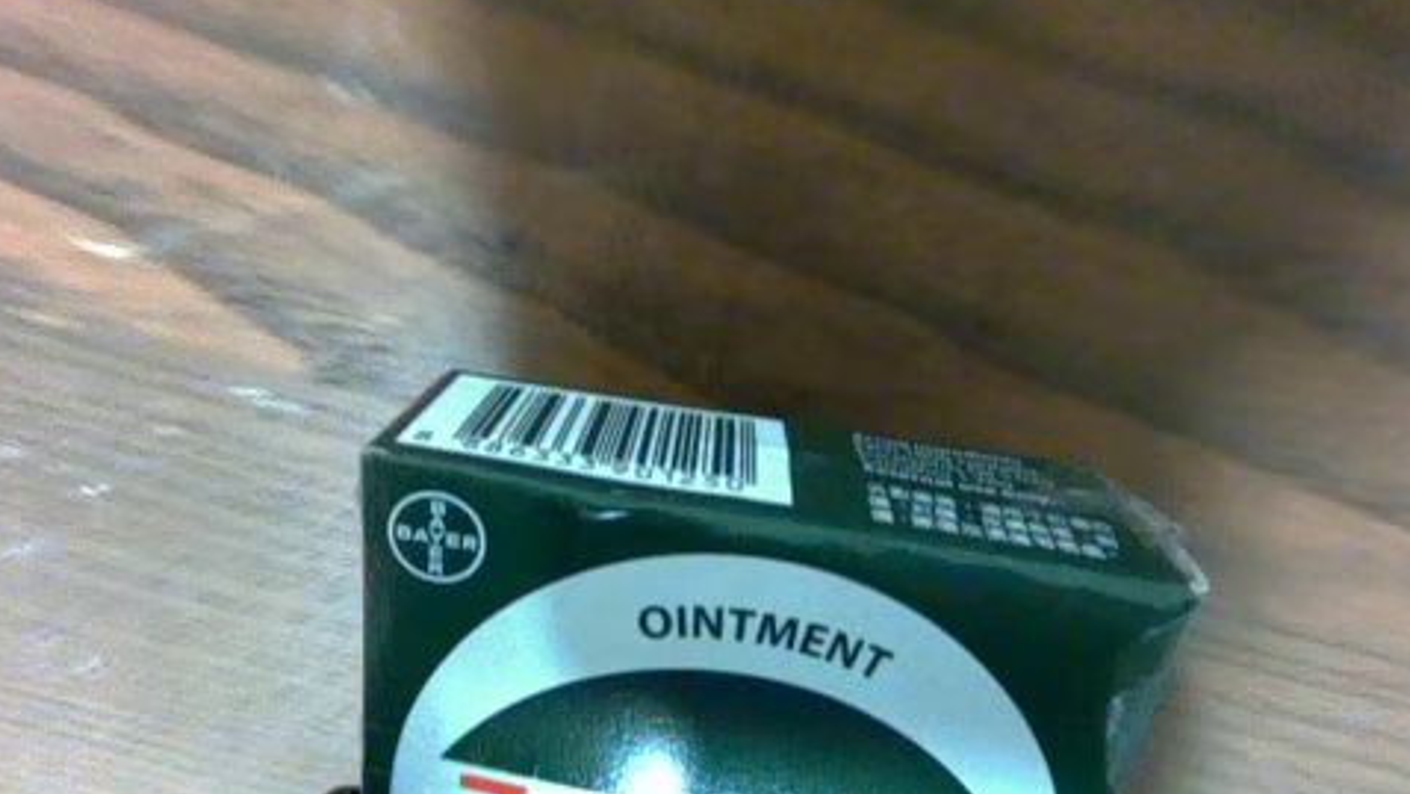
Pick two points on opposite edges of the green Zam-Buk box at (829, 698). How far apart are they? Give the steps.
Real size ~ 6.1 cm
Opposite edges: (367, 698), (1157, 698)
Size in the image = 1157 - 367 = 790 px
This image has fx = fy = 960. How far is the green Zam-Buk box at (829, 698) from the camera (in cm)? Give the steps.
Depth = focal length * real size / size in the image = 960 * 6.1 / 790 = 7.4 cm
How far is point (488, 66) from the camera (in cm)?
9.6
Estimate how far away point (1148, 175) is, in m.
0.094
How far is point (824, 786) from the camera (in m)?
0.075
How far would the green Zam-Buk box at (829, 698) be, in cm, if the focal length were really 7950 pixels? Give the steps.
Depth = focal length * real size / size in the image = 7950 * 6.1 / 790 = 61.4 cm
